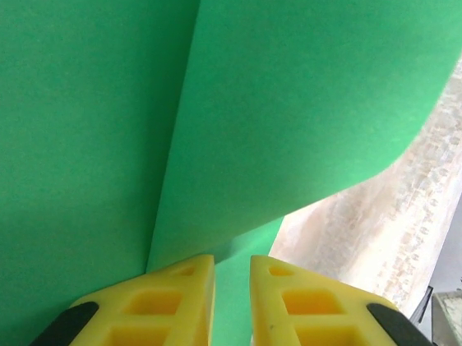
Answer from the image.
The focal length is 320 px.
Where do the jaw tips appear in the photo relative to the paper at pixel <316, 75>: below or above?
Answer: Below.
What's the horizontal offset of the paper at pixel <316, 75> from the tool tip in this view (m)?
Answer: 0.018 meters to the right.
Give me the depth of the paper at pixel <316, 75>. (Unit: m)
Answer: 0.070 meters.
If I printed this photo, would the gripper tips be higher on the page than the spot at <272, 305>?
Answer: Yes.
